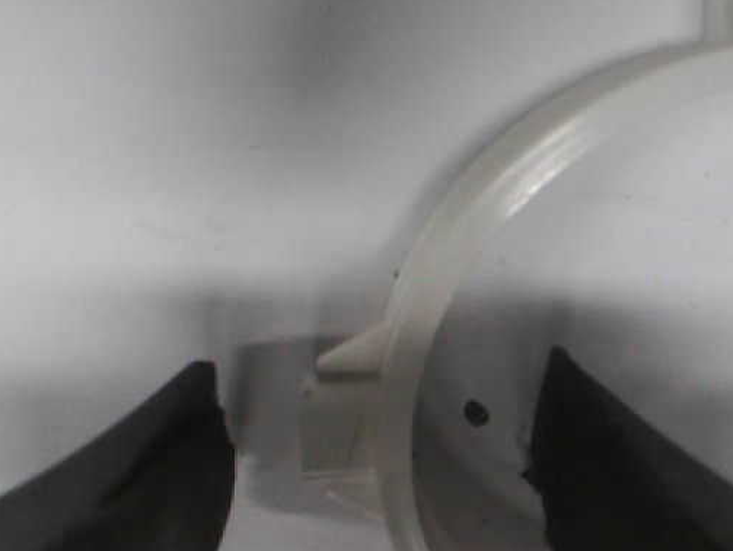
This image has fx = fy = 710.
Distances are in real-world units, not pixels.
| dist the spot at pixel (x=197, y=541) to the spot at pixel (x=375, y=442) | 3.1 cm. |
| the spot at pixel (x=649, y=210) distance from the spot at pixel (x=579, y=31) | 3.3 cm. |
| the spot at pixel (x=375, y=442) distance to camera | 11.9 cm. |
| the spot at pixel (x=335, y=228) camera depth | 12.3 cm. |
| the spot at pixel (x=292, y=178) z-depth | 12.1 cm. |
